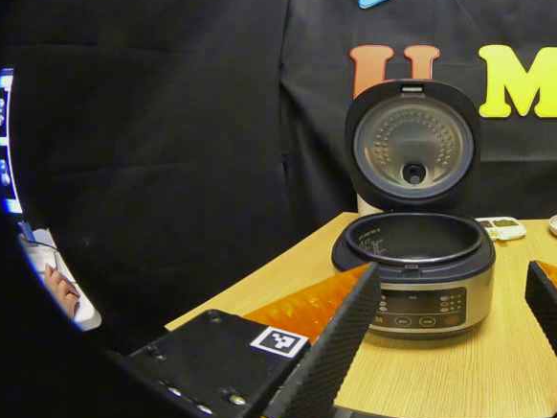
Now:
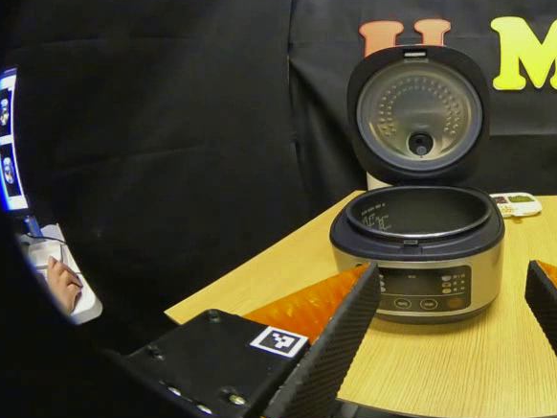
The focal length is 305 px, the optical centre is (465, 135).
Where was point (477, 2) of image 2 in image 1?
[466, 29]
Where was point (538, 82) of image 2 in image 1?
[523, 110]
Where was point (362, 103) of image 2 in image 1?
[359, 133]
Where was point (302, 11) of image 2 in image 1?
[295, 30]
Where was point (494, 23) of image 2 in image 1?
[482, 51]
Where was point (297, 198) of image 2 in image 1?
[284, 218]
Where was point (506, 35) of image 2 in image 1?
[493, 63]
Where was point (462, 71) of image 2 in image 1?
[456, 106]
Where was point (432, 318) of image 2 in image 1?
[429, 334]
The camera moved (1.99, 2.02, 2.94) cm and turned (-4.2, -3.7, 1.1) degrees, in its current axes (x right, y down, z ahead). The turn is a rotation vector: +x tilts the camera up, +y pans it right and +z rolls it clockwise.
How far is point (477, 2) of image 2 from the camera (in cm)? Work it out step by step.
Same point in image 1: (466, 29)
Lens distortion: too large to triangulate
Depth by eye: about 100.6 cm
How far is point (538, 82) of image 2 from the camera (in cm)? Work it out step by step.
Same point in image 1: (523, 110)
Lens distortion: too large to triangulate
Depth by eye: about 103.7 cm
